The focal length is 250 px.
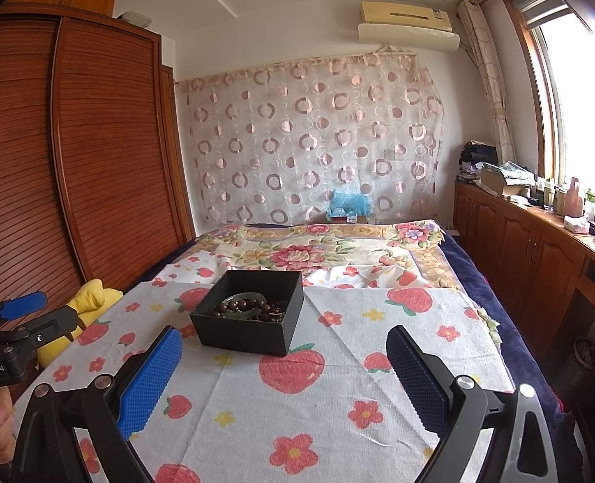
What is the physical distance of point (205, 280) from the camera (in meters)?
1.017

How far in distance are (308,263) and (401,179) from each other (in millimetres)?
1319

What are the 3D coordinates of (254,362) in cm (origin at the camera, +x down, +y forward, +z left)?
(15.1, 28.9, 5.2)

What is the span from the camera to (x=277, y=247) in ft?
4.504

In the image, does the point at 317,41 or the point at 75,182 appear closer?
the point at 75,182

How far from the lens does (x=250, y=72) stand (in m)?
1.848

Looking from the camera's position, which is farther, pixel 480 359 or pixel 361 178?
pixel 361 178

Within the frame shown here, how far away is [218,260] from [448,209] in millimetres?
1957

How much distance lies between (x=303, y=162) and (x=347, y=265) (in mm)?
1266

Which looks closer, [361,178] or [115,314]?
[115,314]

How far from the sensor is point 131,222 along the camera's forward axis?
1028 millimetres

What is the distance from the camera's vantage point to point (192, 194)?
2.333m

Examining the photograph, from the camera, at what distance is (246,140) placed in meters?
2.076

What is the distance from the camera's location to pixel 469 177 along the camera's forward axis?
1.700 metres

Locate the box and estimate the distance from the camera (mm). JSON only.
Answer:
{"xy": [245, 335], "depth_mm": 292}

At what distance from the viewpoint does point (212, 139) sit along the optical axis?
83.15 inches

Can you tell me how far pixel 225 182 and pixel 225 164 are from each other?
17.1 cm

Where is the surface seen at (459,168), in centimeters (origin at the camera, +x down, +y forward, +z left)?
(-66.8, 184.2, -143.4)
